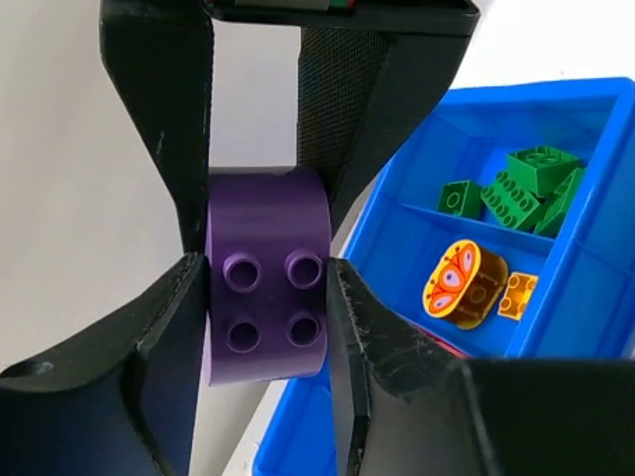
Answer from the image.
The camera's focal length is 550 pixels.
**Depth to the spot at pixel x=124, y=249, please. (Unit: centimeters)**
56.1 centimeters.

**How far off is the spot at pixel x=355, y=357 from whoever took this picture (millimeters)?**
84 millimeters.

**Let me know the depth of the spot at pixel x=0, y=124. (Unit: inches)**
19.0 inches.

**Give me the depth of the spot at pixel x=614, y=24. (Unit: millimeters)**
419 millimeters.

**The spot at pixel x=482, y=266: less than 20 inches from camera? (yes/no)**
Yes.

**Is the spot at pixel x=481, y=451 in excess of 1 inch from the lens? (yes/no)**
Yes.

